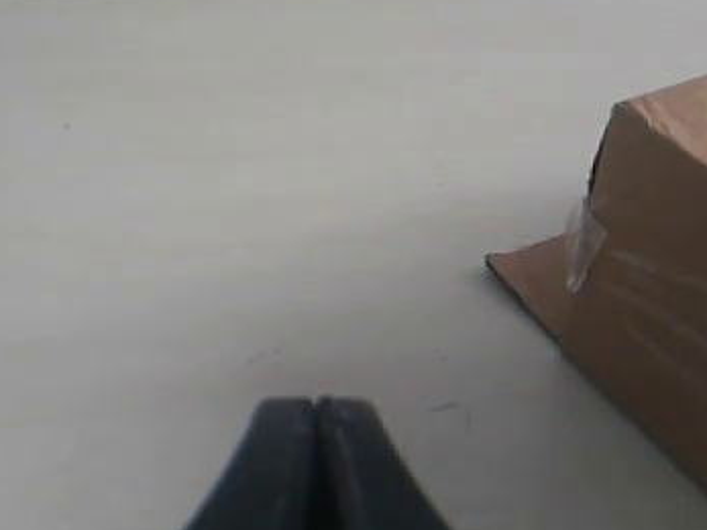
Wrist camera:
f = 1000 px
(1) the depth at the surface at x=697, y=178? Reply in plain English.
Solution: About 28.2 cm from the camera.
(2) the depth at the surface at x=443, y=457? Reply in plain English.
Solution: About 32.9 cm from the camera.
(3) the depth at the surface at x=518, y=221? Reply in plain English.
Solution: About 42.9 cm from the camera.
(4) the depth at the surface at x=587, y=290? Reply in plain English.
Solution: About 33.6 cm from the camera.
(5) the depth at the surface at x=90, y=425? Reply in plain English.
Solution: About 33.8 cm from the camera.
